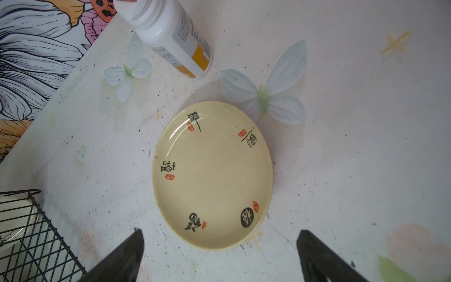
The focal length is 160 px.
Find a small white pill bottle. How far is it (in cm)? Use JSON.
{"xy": [163, 25], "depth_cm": 14.1}
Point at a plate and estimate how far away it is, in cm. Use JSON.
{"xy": [213, 171], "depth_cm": 19.2}
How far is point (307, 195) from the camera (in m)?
0.169
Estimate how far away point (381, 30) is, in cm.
15.0
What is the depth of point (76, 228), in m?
0.319
